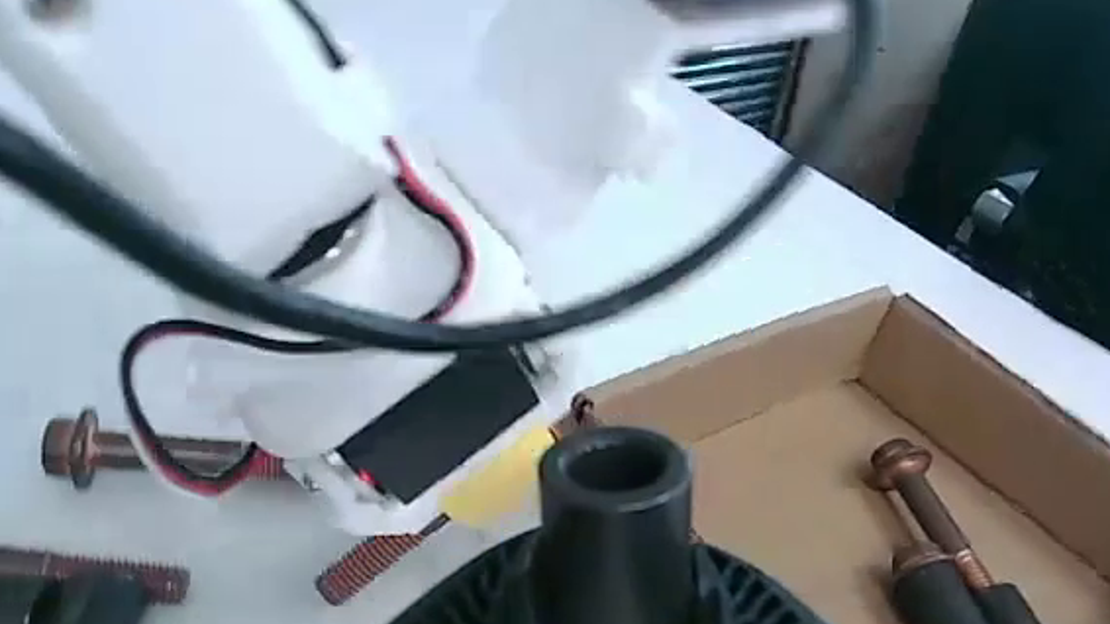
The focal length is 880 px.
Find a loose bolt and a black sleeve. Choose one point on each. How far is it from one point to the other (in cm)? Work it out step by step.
Loose bolt: at (116, 450), depth ≈ 22.3 cm
Black sleeve: at (620, 517), depth ≈ 10.9 cm
Gap in the image plane ≈ 12.9 cm
Depth gap = 22.3 - 10.9 = 11.4 cm
Distance = √(gap in the image plane² + depth gap²) = √(12.9² + 11.4²) = 17.2 cm
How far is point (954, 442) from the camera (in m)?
0.323
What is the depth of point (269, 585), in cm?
21.5
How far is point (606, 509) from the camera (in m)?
0.109
